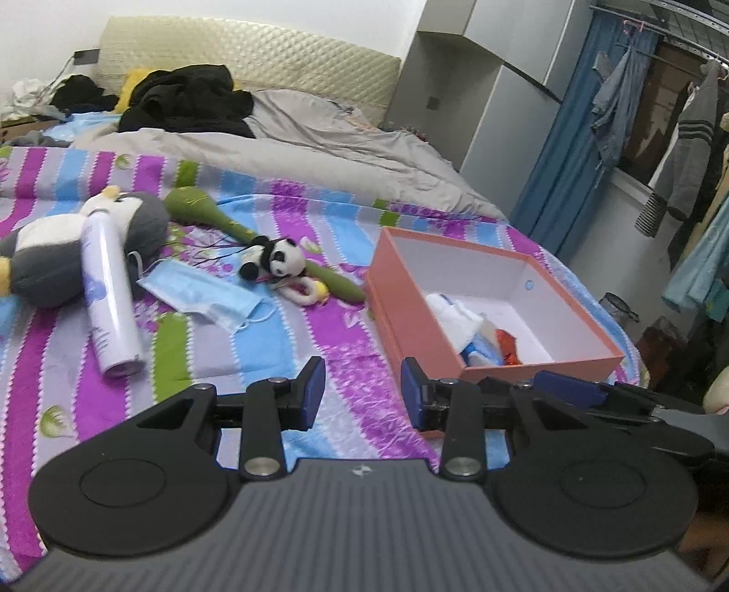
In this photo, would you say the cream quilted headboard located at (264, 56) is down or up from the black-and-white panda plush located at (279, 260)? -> up
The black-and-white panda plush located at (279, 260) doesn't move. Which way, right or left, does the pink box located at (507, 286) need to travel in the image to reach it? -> left
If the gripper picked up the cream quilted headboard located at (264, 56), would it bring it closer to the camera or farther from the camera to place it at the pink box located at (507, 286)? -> closer
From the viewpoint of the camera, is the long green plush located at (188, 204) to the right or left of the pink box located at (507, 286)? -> left
